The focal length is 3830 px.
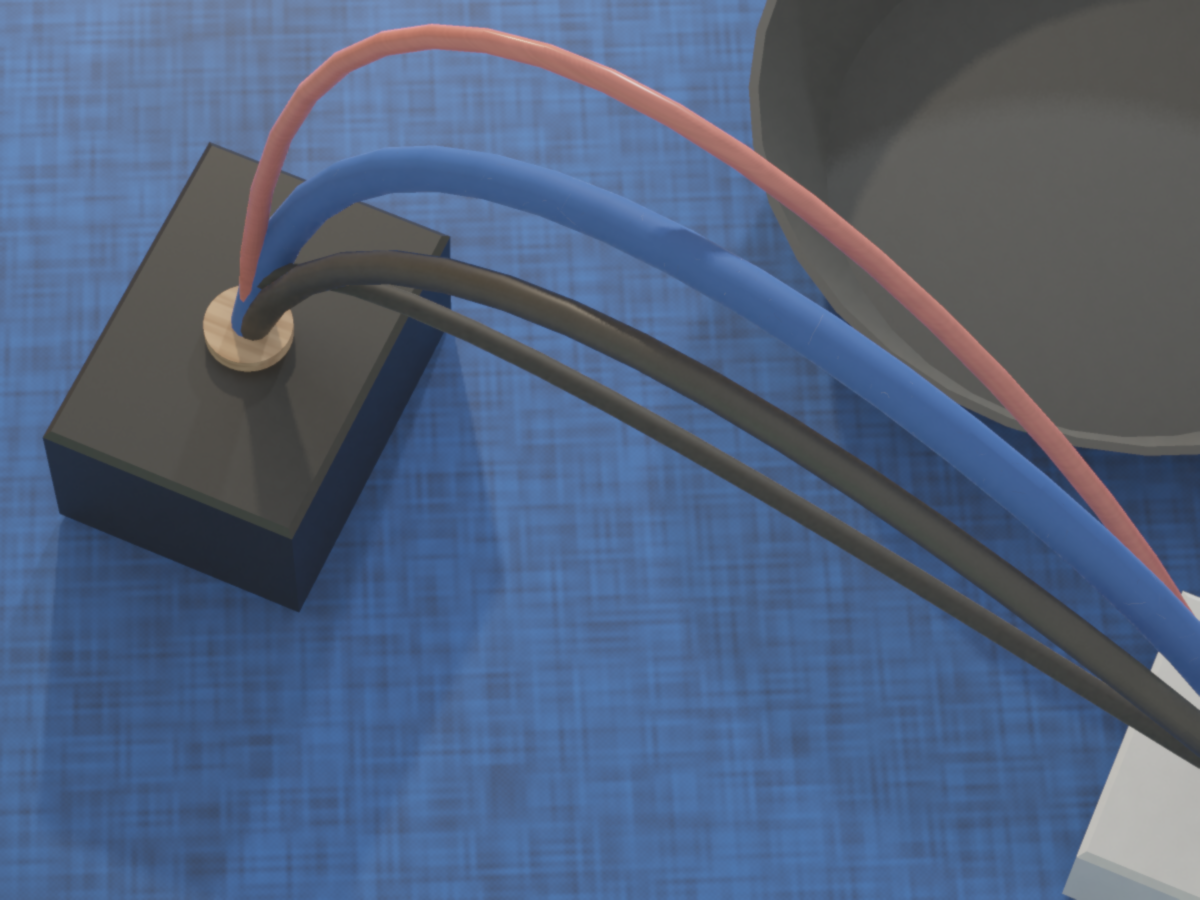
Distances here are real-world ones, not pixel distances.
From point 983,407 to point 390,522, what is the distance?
182mm

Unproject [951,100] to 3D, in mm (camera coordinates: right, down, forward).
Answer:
(112, -112, 1224)

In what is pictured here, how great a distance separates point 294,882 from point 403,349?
0.161m

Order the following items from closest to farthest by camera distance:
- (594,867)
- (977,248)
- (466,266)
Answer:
(466,266), (594,867), (977,248)

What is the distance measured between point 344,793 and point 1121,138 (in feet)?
1.081

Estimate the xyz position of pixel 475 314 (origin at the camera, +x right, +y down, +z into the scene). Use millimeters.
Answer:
(-39, -42, 1189)

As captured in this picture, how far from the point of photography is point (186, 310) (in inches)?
44.26

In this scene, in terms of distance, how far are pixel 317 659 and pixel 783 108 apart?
226 millimetres

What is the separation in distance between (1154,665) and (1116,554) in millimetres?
200

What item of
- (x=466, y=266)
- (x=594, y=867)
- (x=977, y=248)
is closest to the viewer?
(x=466, y=266)

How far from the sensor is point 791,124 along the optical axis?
3.917ft

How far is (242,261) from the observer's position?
1.093 metres

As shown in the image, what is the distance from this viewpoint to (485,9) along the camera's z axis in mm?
1240

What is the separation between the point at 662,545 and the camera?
1155mm

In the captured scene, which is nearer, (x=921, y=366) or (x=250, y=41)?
(x=921, y=366)

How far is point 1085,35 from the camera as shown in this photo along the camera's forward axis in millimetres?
1237

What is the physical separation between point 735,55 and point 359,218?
160 millimetres

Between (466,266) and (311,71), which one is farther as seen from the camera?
(311,71)

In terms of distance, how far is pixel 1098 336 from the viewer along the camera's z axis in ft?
3.895

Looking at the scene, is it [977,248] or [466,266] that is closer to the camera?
[466,266]

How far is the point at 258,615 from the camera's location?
3.742 ft

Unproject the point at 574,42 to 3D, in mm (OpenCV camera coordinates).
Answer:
(-8, -131, 1235)

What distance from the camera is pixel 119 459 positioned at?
110.2 centimetres
